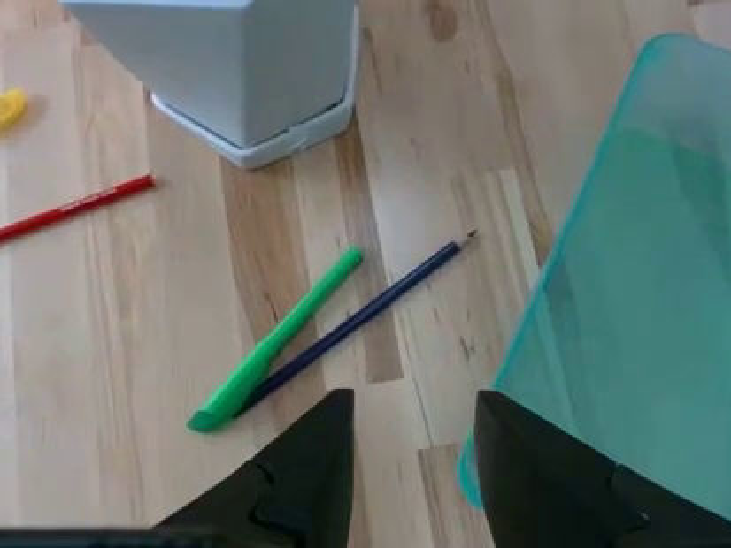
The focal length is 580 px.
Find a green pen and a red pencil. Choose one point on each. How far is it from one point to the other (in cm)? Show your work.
Green pen: at (223, 403), depth ≈ 31.4 cm
Red pencil: at (142, 182), depth ≈ 34.8 cm
Difference in the image plane ≈ 14.2 cm
Depth difference = 34.8 - 31.4 = 3.4 cm
Total distance = √(difference in the image plane² + depth difference²) = √(14.2² + 3.4²) = 14.6 cm
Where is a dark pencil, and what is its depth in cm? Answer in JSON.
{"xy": [448, 251], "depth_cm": 33.2}
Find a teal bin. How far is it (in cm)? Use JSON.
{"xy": [719, 352], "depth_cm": 31.7}
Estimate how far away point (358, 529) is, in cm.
30.5
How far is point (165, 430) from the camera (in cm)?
31.9
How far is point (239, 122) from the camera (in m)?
0.300
